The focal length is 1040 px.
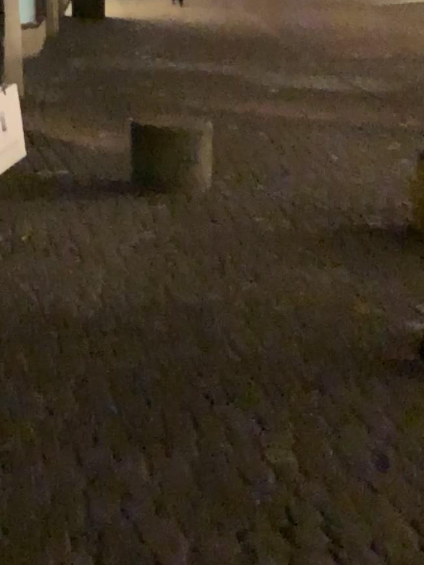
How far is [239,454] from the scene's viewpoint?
2.85m

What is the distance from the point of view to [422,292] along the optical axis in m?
4.37

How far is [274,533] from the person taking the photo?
247cm

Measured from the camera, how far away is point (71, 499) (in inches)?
102

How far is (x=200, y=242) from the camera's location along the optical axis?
4971mm

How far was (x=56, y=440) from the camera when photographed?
291 centimetres

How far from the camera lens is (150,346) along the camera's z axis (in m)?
3.64

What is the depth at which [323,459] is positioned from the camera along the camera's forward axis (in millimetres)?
2847
